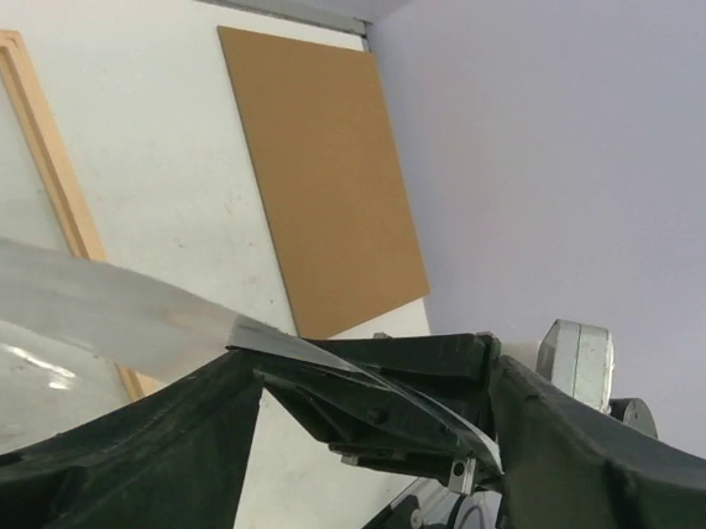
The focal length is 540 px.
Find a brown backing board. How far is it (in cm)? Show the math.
Location: (306, 85)
Opposite edges: (295, 40), (368, 319)
Apparent size = √((368 - 295)² + (319 - 40)²) = 288 px
True size ≈ 40.4 cm
Distance = focal length × true size / apparent size = 540 × 40.4 / 288 = 75.8 cm
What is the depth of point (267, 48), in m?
0.69
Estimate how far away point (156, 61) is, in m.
0.57
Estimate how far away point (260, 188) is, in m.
0.66
